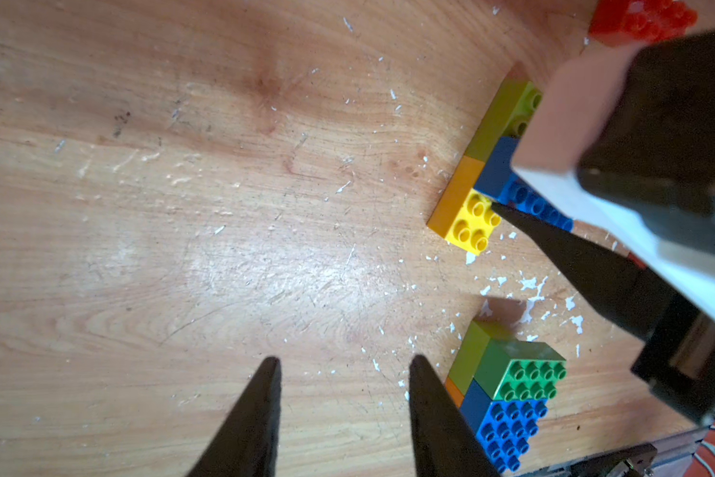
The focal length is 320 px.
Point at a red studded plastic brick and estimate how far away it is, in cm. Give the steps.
Pixel: (638, 11)
Endpoints: (595, 12), (686, 4)
Span in pixels = √((686 - 595)² + (12 - 4)²) = 91 px
True span ≈ 5.4 cm
Depth = focal length × true span / span in pixels = 320 × 5.4 / 91 = 19.0 cm
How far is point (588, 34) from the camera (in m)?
0.208
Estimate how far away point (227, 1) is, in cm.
13.3
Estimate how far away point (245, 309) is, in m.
0.176
